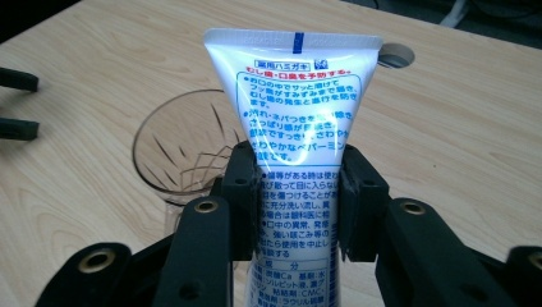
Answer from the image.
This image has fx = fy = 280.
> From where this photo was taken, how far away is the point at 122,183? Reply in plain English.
The point at 122,183 is at a depth of 271 millimetres.
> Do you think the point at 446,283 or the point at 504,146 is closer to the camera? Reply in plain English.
Of the point at 446,283 and the point at 504,146, nearest the camera position is the point at 446,283.
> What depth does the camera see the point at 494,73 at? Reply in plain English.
In camera coordinates, the point at 494,73 has a depth of 301 millimetres.
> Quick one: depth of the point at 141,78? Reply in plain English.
Seen from the camera, the point at 141,78 lies at a depth of 362 millimetres.
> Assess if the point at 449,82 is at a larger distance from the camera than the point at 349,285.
yes
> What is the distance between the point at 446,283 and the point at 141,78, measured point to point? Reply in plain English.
The distance from the point at 446,283 to the point at 141,78 is 391 millimetres.
